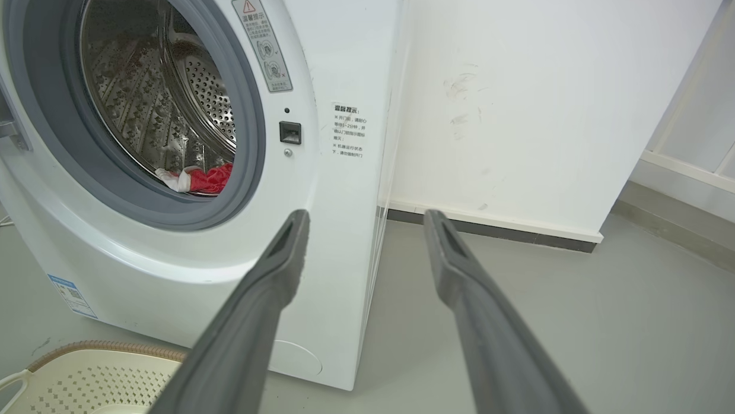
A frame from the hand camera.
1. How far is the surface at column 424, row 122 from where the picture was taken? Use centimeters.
84.4
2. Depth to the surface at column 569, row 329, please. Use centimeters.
70.2
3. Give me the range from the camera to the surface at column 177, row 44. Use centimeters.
66.6
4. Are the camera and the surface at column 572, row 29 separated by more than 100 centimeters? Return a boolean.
False
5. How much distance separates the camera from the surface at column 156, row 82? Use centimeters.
64.7
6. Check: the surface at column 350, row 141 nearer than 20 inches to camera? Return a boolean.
True
